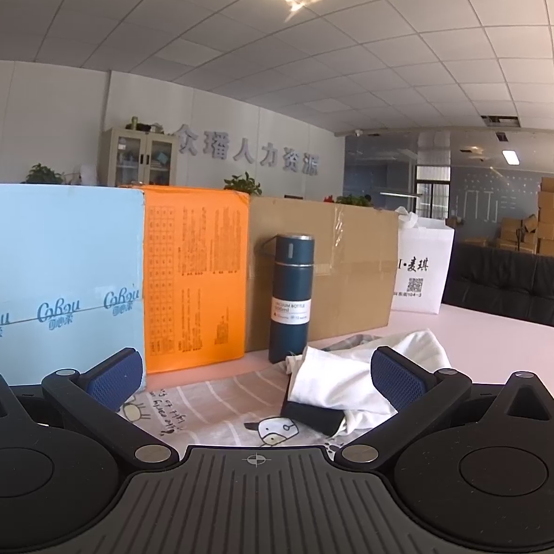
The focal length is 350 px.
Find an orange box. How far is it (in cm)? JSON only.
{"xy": [194, 280], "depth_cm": 54.7}
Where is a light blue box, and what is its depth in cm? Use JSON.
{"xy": [5, 280], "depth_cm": 29.0}
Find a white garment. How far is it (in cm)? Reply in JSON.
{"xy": [341, 374], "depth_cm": 44.9}
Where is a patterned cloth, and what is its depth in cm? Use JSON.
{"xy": [199, 407], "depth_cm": 43.9}
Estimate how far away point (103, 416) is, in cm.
7.5
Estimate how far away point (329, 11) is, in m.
2.251
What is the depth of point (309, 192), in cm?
603.0
